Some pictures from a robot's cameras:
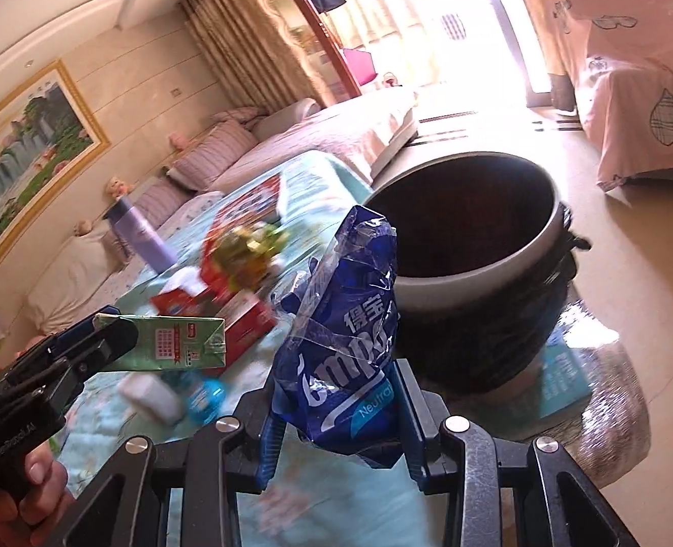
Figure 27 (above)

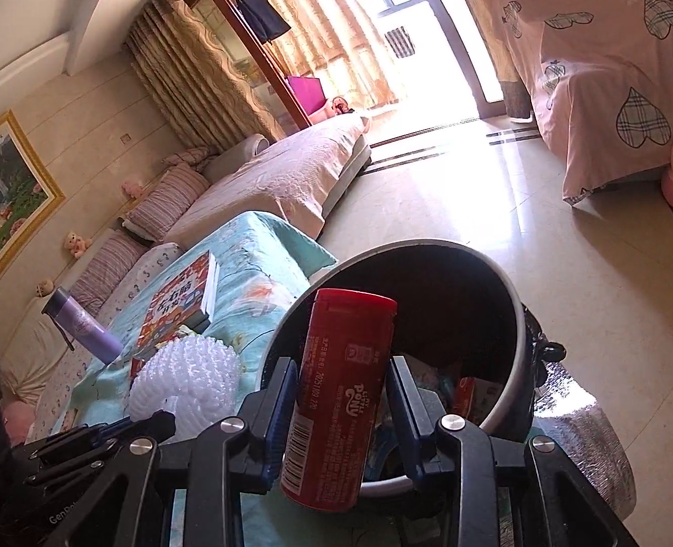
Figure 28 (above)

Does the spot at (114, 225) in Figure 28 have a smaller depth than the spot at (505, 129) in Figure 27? nope
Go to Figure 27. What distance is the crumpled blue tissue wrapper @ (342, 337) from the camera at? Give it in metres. 0.10
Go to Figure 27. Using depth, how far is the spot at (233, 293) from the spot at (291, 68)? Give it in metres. 2.50
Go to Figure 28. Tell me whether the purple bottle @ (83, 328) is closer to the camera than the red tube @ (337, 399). nope
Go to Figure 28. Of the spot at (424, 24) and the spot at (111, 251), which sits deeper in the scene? spot at (424, 24)
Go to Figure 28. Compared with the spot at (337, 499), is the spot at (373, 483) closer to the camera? nope
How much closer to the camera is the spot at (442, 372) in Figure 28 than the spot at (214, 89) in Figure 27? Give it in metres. 2.26
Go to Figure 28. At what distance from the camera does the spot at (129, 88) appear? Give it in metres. 2.13
